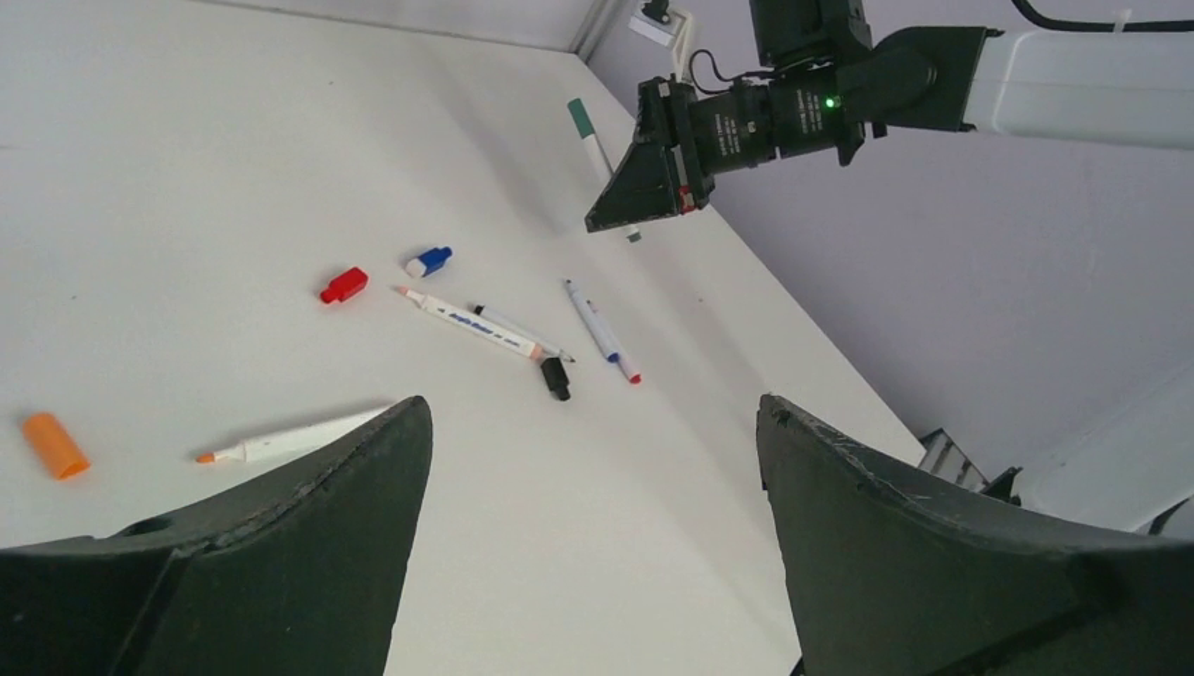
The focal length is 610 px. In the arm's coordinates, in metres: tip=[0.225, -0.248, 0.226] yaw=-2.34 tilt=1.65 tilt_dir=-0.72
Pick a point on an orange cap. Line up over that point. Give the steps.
Orange cap: pixel (51, 442)
Where the gripper would land: (365, 659)
Gap right in the image ≈ -0.158 m
Gap up in the image ≈ 0.063 m
Image right, in the arm's axes = (cos(yaw), sin(yaw)) = (cos(-2.34), sin(-2.34)) = (-0.696, -0.718)
Image up, in the arm's axes = (-sin(yaw), cos(yaw)) = (0.718, -0.696)
Move = gap right · image right + gap up · image up = -0.158 · (-0.696, -0.718) + 0.063 · (0.718, -0.696) = (0.155, 0.070) m
New position = tip + move = (0.225, -0.248) + (0.155, 0.070) = (0.380, -0.178) m
Distance to move = √(0.155² + 0.070²) = 0.170 m
Lined up already (within 0.02 m)? 0.170 ≥ 0.02, so no
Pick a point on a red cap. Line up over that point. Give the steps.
Red cap: pixel (349, 282)
Where the gripper would land: (365, 659)
Gap right in the image ≈ -0.072 m
Gap up in the image ≈ 0.215 m
Image right, in the arm's axes = (cos(yaw), sin(yaw)) = (cos(-2.34), sin(-2.34)) = (-0.696, -0.718)
Image up, in the arm's axes = (-sin(yaw), cos(yaw)) = (0.718, -0.696)
Move = gap right · image right + gap up · image up = -0.072 · (-0.696, -0.718) + 0.215 · (0.718, -0.696) = (0.204, -0.098) m
New position = tip + move = (0.225, -0.248) + (0.204, -0.098) = (0.429, -0.346) m
Distance to move = √(0.204² + (-0.098)²) = 0.226 m
Lined up already (within 0.02 m)? 0.226 ≥ 0.02, so no
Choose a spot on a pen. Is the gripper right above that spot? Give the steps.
Pen: pixel (432, 306)
Where the gripper would land: (365, 659)
Gap right in the image ≈ -0.015 m (measured in the arm's xy plane; from this camera angle, the point appears right of the landing spot)
Gap up in the image ≈ 0.227 m
Image right, in the arm's axes = (cos(yaw), sin(yaw)) = (cos(-2.34), sin(-2.34)) = (-0.696, -0.718)
Image up, in the arm's axes = (-sin(yaw), cos(yaw)) = (0.718, -0.696)
Move = gap right · image right + gap up · image up = -0.015 · (-0.696, -0.718) + 0.227 · (0.718, -0.696) = (0.173, -0.147) m
New position = tip + move = (0.225, -0.248) + (0.173, -0.147) = (0.398, -0.395) m
Distance to move = √(0.173² + (-0.147)²) = 0.227 m
Lined up (within 0.02 m)? 0.227 ≥ 0.02, so no
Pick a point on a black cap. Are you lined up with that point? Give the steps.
Black cap: pixel (554, 366)
Where the gripper would land: (365, 659)
Gap right in the image ≈ 0.080 m
Gap up in the image ≈ 0.210 m
Image right, in the arm's axes = (cos(yaw), sin(yaw)) = (cos(-2.34), sin(-2.34)) = (-0.696, -0.718)
Image up, in the arm's axes = (-sin(yaw), cos(yaw)) = (0.718, -0.696)
Move = gap right · image right + gap up · image up = 0.080 · (-0.696, -0.718) + 0.210 · (0.718, -0.696) = (0.095, -0.204) m
New position = tip + move = (0.225, -0.248) + (0.095, -0.204) = (0.320, -0.452) m
Distance to move = √(0.095² + (-0.204)²) = 0.225 m
Lined up (within 0.02 m)? 0.225 ≥ 0.02, so no
